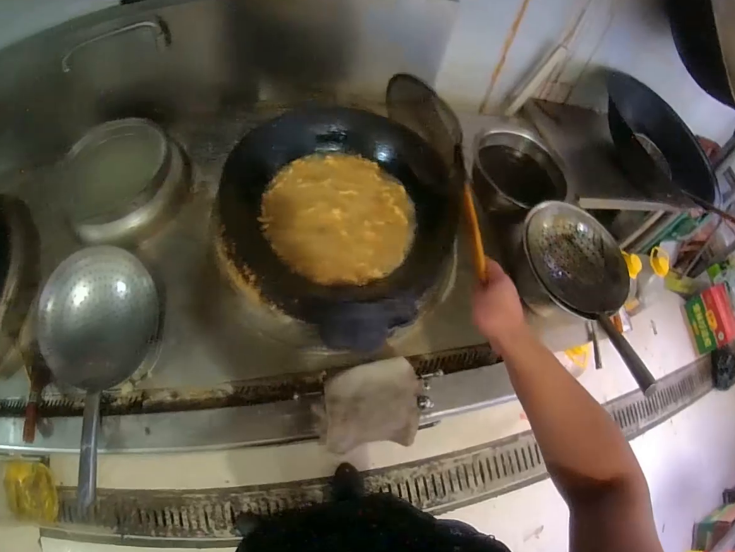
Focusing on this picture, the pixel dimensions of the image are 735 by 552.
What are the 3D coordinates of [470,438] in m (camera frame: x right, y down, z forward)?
(0.419, 0.635, 1.408)

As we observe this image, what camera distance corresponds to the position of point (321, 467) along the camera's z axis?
1.296 metres

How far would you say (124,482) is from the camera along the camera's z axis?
107.3 cm

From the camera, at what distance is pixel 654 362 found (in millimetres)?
1690

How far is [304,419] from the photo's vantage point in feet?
2.102

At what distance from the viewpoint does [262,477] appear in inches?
48.00

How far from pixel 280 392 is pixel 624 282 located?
0.758m

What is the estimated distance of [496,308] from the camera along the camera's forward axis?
1.555ft

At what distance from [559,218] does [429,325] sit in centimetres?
39.1

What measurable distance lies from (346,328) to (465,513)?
104.0 centimetres

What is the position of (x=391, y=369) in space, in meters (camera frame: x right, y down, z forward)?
(0.040, 0.153, 0.626)

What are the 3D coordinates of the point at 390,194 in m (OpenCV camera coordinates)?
(0.049, -0.169, 0.796)

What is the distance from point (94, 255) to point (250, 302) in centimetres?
36.7

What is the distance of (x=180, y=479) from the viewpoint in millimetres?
1142

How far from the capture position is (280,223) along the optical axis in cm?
73.6

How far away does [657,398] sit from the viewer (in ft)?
5.244
